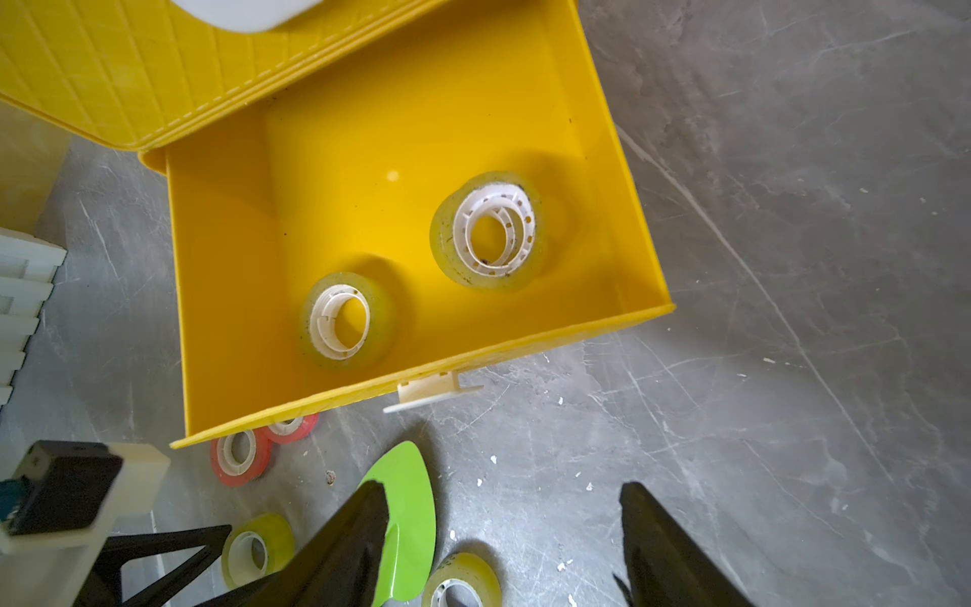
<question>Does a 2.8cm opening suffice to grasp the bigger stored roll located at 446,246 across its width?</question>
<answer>no</answer>
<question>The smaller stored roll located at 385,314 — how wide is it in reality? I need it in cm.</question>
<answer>5.0cm</answer>
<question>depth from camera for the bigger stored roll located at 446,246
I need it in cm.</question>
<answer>16.2cm</answer>
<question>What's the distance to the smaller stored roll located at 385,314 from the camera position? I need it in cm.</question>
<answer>17.6cm</answer>
